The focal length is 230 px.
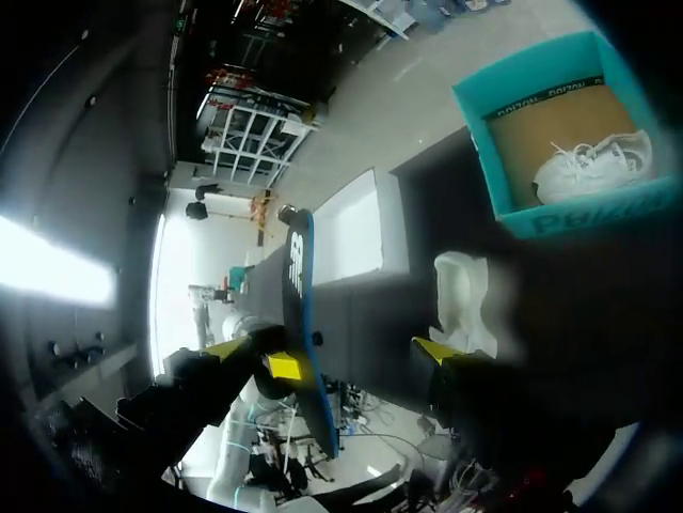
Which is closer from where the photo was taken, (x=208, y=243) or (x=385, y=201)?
(x=385, y=201)

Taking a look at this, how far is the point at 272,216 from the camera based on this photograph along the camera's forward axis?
15.130 ft

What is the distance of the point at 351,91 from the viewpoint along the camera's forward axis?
2406mm

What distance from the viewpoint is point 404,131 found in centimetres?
161.6

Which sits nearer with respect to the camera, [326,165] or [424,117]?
[424,117]

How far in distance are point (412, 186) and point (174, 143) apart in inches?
198.06

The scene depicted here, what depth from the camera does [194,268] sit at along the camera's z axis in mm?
3939

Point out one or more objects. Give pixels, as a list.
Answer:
- shoebox (555, 219)
- insole (302, 321)

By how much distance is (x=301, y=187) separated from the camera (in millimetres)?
3416

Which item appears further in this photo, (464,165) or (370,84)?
(370,84)

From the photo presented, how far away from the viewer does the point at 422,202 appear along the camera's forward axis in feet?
1.797

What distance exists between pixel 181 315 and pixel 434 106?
499.9cm

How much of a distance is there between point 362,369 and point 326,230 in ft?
1.691

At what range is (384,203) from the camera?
56.9 cm

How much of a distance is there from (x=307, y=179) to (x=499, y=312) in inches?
127.66

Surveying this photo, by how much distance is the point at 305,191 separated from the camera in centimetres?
324.2

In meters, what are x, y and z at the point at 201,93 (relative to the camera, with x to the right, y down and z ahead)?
(-2.673, -3.294, 3.021)

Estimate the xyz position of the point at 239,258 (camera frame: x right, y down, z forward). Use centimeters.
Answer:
(-199.7, 0.5, 446.3)
